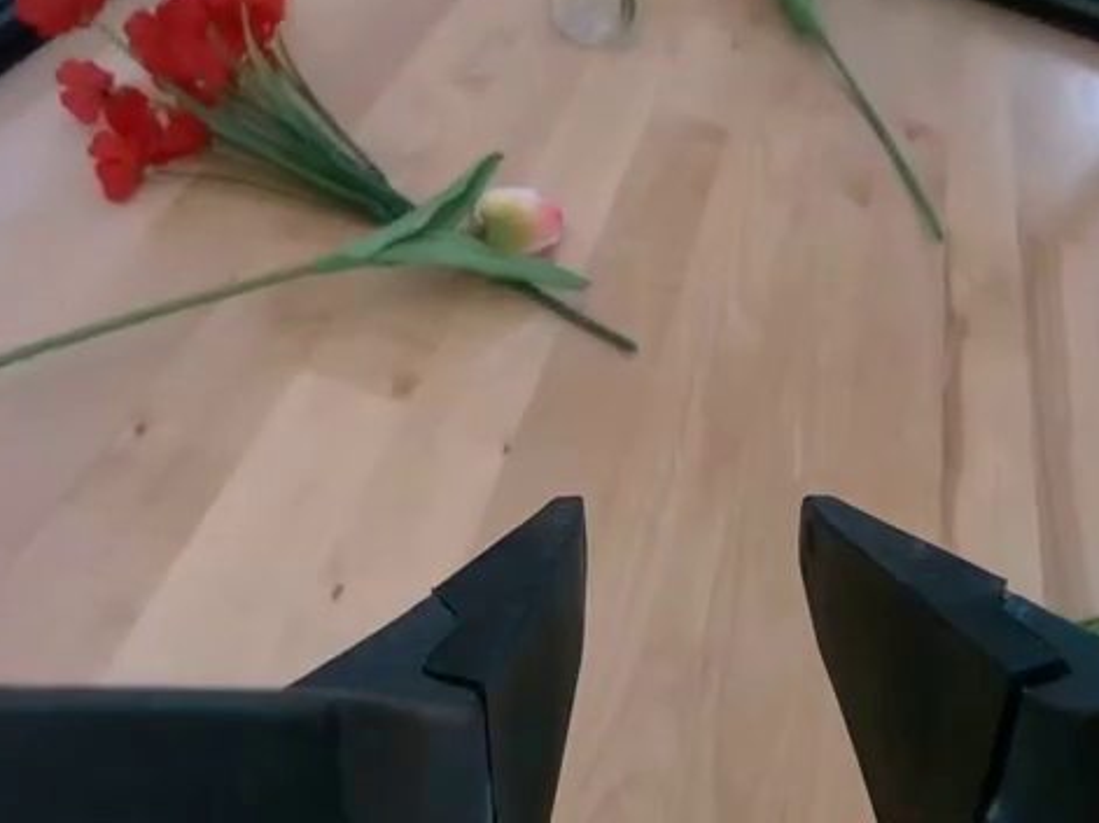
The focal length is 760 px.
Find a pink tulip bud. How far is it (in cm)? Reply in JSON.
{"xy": [519, 220], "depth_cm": 34.5}
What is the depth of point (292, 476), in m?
0.29
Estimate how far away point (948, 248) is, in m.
0.44
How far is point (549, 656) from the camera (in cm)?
7.9
